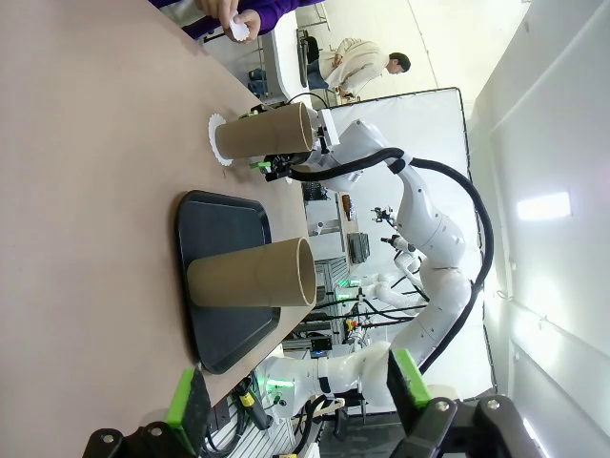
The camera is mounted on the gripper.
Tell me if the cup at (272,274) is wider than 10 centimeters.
no
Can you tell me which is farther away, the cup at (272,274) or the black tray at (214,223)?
the black tray
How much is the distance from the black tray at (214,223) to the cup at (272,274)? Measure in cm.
19.3 centimeters
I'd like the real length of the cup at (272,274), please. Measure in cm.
16.7 centimeters
